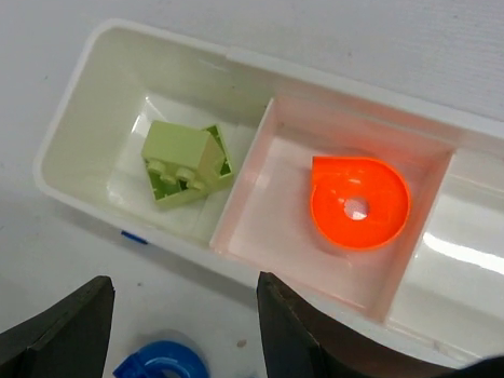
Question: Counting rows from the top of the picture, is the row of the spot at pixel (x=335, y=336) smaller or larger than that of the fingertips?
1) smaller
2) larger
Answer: 2

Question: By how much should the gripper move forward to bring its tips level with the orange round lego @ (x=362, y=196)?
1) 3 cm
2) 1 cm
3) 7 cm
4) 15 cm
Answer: 3

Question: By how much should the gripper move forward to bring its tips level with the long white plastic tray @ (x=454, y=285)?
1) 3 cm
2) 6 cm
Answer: 1

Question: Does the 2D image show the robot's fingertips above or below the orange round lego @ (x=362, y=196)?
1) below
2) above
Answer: 1

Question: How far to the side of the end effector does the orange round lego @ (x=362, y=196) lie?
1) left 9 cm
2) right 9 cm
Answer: 2

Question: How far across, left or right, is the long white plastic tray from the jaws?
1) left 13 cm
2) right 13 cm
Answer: 2

